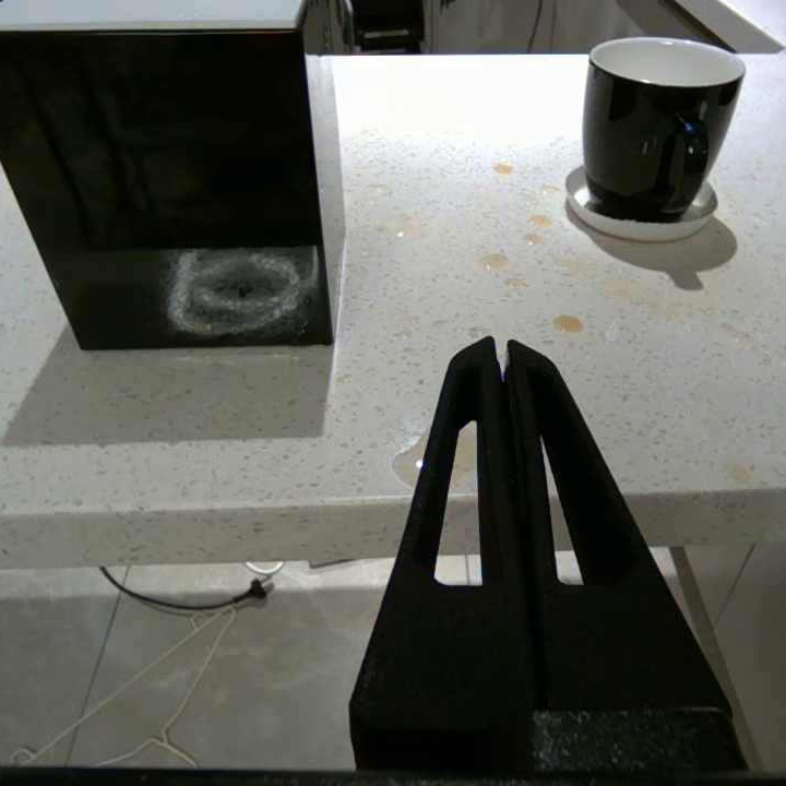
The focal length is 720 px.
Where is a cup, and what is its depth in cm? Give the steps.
Pixel: (664, 80)
Edges: (582, 118), (723, 138)
Size in the image = √((723 - 582)² + (138 - 118)²) = 142 px
Physical size ≈ 8.6 cm
Distance = focal length × physical size / size in the image = 720 × 8.6 / 142 = 43.6 cm
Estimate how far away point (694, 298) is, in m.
0.423
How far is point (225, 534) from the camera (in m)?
0.313
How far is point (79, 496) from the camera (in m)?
0.309
